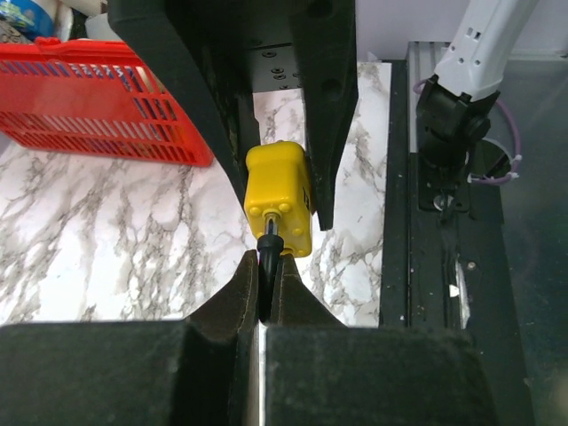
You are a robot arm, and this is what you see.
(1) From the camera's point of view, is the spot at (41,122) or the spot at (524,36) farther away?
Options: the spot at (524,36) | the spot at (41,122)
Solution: the spot at (524,36)
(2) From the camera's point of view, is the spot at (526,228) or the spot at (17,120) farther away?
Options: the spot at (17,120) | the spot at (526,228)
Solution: the spot at (17,120)
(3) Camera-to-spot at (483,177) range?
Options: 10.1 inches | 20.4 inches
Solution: 20.4 inches
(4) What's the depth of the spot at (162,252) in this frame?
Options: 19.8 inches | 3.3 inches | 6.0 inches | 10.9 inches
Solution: 19.8 inches
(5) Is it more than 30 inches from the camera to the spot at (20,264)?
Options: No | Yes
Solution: No
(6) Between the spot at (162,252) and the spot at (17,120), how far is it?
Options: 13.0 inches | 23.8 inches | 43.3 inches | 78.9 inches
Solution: 13.0 inches
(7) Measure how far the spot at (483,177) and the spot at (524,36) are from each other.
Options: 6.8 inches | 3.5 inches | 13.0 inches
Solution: 13.0 inches
